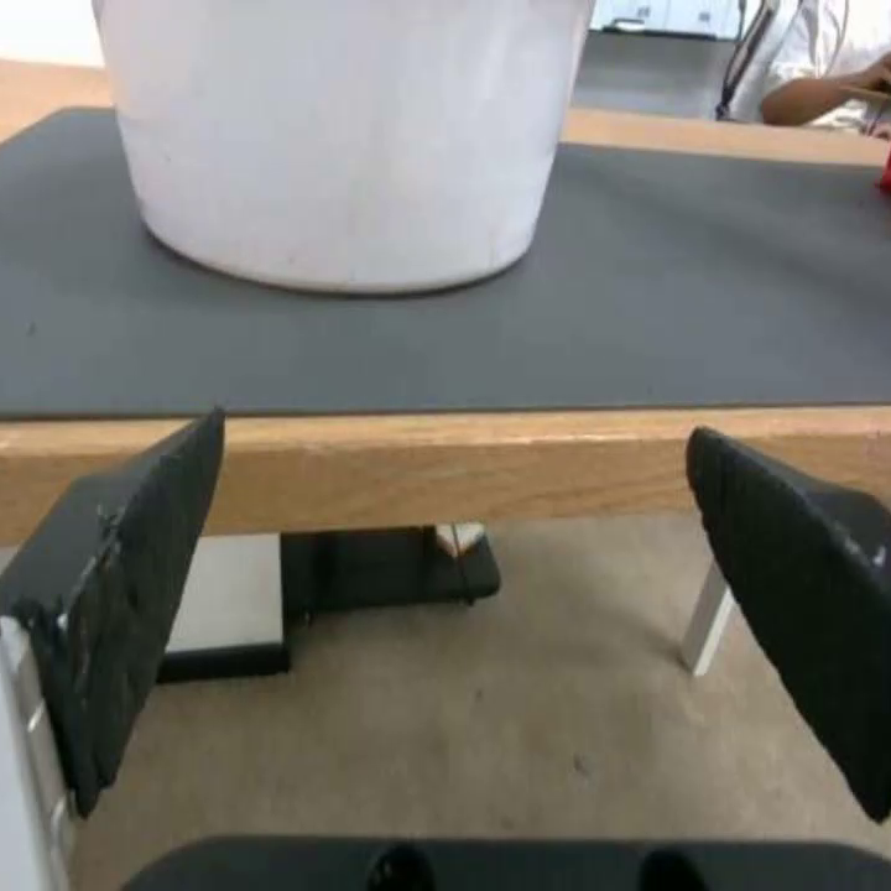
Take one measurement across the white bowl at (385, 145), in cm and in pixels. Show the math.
Physical size ~ 18.5 cm
Endpoints: (124, 145), (556, 145)
Size in pixels = 556 - 124 = 432 px
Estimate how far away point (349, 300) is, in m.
0.243
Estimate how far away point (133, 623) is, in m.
0.093
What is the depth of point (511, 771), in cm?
105.1
